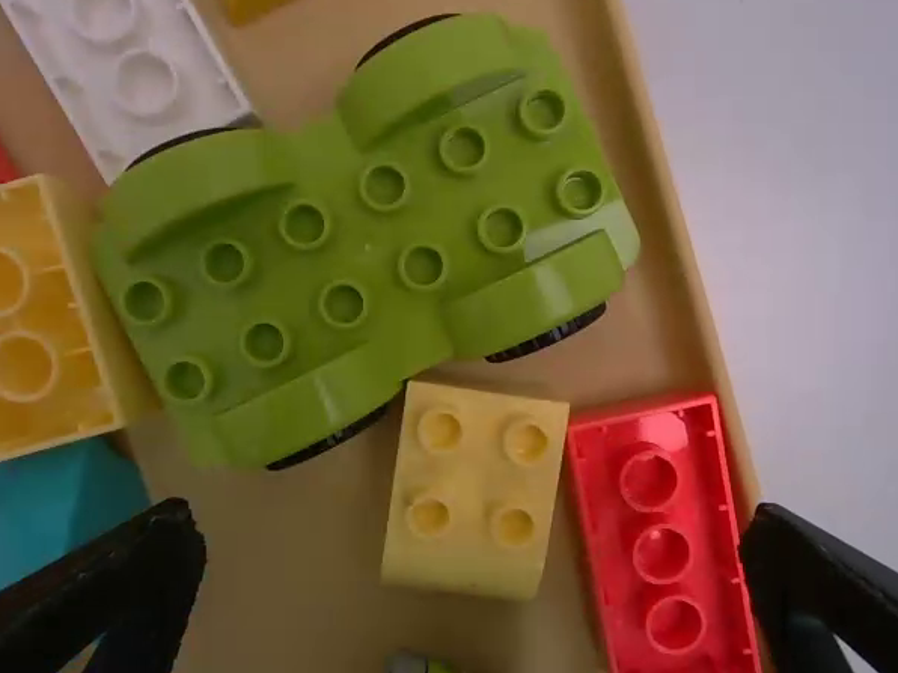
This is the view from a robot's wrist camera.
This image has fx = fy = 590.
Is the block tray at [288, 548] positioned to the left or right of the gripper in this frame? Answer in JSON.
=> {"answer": "left"}
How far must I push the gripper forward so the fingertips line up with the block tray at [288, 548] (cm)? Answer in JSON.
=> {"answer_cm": 2.7}
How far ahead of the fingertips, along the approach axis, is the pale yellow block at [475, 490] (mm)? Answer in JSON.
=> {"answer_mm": 18}
